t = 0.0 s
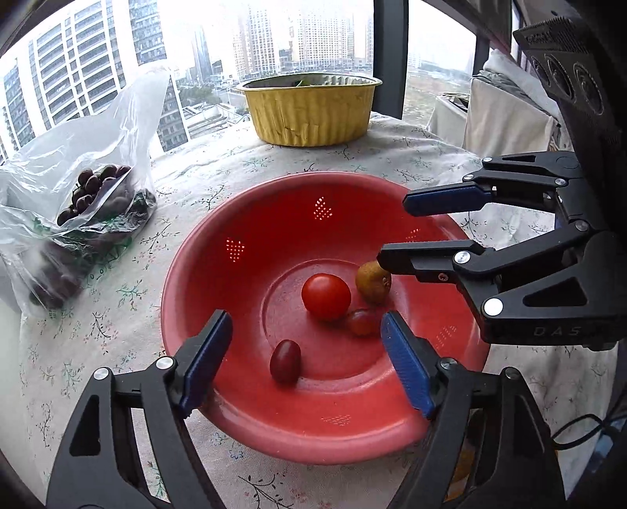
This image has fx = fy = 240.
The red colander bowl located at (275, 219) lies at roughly 19.4 centimeters from the camera.
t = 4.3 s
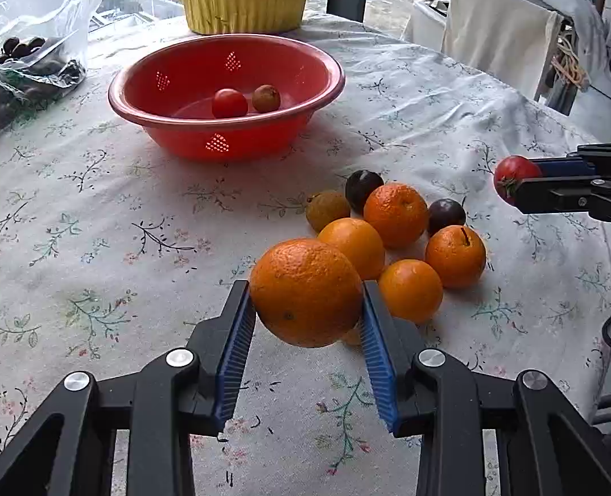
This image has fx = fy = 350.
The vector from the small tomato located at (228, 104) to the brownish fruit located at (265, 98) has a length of 3.6 centimeters.
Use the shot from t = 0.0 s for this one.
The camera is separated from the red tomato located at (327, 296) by 15.3 centimeters.
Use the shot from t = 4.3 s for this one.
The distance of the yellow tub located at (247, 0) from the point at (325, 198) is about 39.4 centimeters.
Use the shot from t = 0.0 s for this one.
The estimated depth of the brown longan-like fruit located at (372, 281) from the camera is 16.1 centimeters.
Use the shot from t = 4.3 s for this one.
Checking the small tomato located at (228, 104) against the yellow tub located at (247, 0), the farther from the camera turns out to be the yellow tub.
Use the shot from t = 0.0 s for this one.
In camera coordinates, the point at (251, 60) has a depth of 50.1 centimeters.
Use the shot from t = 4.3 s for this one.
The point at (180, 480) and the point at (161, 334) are 13.0 centimeters apart.
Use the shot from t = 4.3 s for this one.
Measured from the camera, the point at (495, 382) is 7.6 centimeters away.
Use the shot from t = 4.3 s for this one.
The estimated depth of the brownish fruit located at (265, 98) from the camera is 29.4 centimeters.
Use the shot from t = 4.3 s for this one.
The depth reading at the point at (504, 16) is 68.7 centimeters.
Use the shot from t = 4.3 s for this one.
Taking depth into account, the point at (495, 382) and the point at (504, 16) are 102.0 centimeters apart.
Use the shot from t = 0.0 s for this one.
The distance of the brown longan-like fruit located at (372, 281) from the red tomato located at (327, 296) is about 3.4 centimeters.
